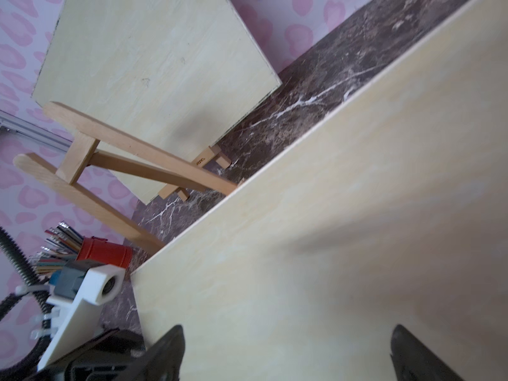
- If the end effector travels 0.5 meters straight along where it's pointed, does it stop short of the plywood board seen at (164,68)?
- No
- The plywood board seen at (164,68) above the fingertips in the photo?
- Yes
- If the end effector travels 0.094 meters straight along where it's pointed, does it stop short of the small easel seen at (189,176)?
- Yes
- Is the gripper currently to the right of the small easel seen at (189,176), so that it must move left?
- Yes
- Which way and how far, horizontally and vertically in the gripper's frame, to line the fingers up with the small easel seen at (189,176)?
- Left: 0.137 meters / down: 0.029 meters
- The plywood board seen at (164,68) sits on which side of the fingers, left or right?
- Left
